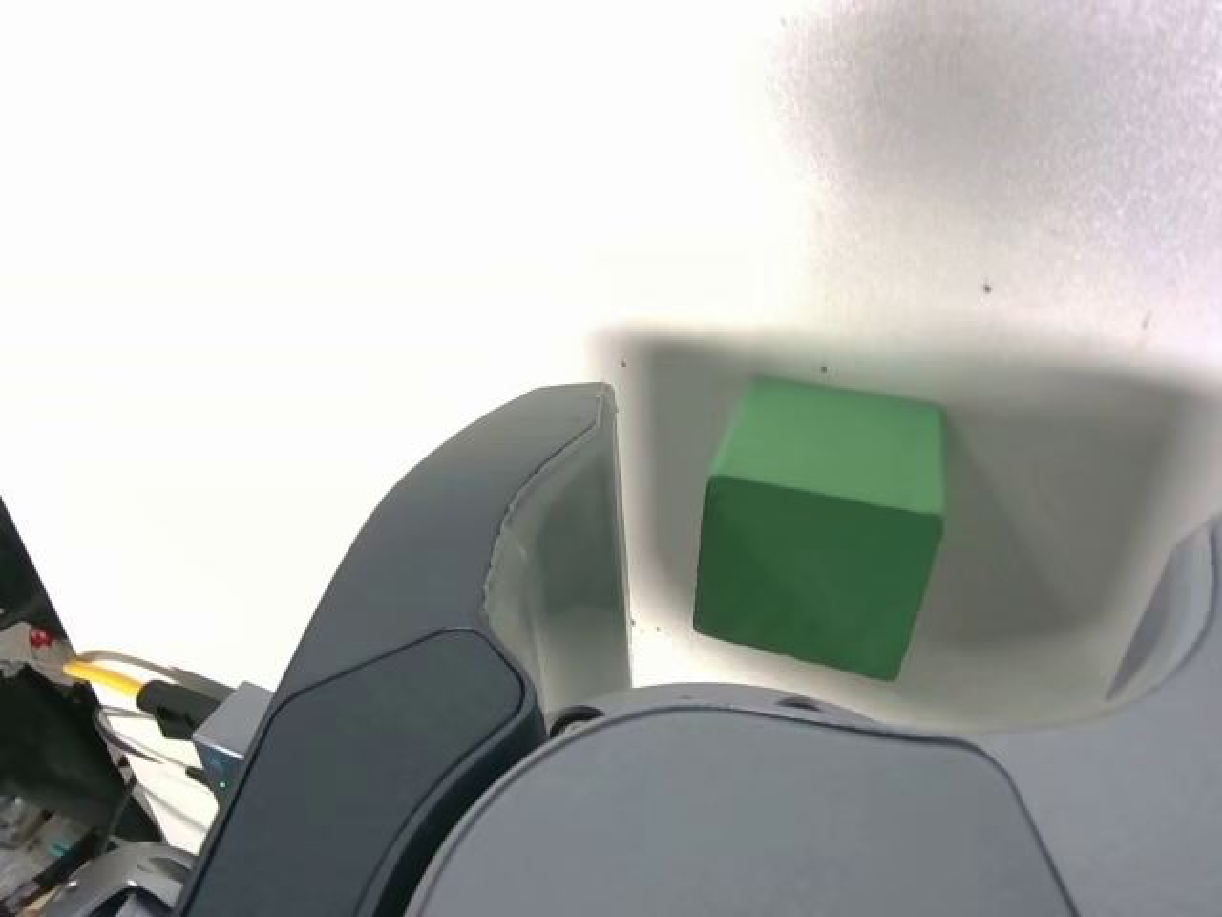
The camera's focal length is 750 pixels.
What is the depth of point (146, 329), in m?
0.22
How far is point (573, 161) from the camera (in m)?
0.15
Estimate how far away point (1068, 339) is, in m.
0.14
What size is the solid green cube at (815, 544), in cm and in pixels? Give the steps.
Real span ≈ 5.4 cm
Edge pixels: (790, 655), (851, 393)
Span in the image = √((851 − 790)² + (655 − 393)²) = 269 px
